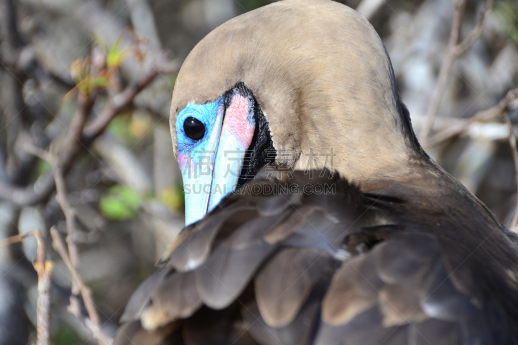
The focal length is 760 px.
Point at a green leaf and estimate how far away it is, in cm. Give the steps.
Pixel: (119, 203)
Edges: (99, 206), (139, 200)
Apparent size = √((139 - 99)² + (206 - 200)²) = 40 px
True size ≈ 2.7 cm
Distance from the camera = focal length · true size / apparent size = 760 · 2.7 / 40 = 51.3 cm
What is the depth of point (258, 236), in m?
0.240
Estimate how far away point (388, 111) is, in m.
0.314
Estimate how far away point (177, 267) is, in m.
0.242
